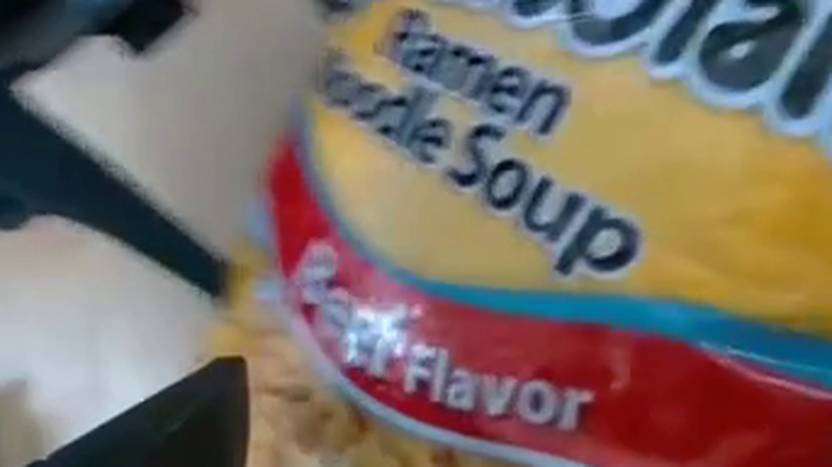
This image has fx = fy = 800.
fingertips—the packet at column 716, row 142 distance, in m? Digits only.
0.044

